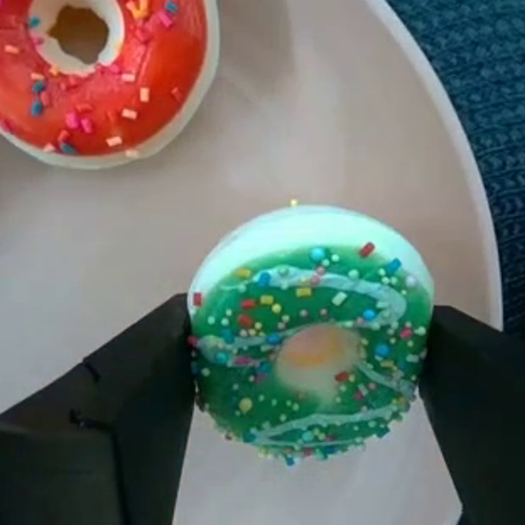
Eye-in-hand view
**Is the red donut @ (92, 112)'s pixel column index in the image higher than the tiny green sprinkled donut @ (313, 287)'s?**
no

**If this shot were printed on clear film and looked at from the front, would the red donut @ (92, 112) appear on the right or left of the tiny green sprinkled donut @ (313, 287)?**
left

